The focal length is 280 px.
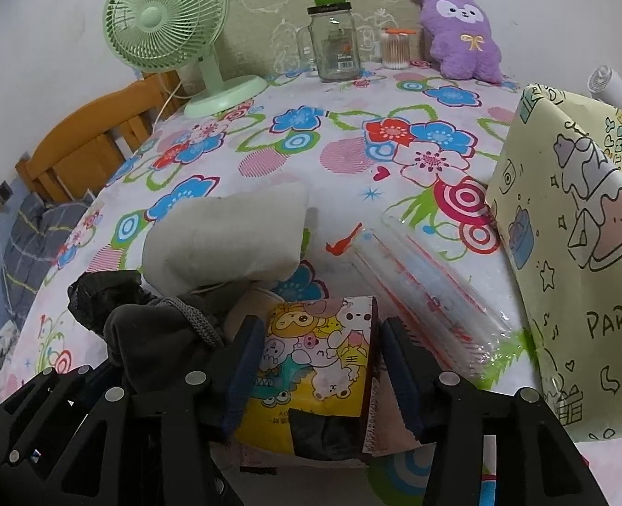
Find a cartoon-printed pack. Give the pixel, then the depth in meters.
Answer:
(319, 351), 0.100 meters

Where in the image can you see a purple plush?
(460, 38)

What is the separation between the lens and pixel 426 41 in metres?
0.41

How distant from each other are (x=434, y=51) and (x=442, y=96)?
144 mm

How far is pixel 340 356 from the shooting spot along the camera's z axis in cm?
9.7

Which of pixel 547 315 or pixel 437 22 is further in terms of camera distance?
pixel 437 22

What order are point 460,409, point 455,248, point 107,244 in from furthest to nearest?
1. point 107,244
2. point 455,248
3. point 460,409

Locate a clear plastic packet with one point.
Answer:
[429,285]

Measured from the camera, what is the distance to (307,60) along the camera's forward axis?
500 mm

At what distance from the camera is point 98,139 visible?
616 mm

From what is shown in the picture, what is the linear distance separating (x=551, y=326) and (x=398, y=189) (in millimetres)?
148

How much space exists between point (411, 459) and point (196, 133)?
45.2 centimetres

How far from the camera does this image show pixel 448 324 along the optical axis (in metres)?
0.13

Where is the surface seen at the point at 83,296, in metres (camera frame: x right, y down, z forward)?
(-0.136, 0.026, 0.127)

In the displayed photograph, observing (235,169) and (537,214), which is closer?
(537,214)

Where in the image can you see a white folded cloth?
[227,236]

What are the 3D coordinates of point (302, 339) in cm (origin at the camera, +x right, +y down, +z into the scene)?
(-0.4, 3.3, 10.6)

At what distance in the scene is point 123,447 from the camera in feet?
0.15

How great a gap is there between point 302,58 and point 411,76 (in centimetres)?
24.5

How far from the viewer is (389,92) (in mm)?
344

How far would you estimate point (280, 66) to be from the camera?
0.51 meters
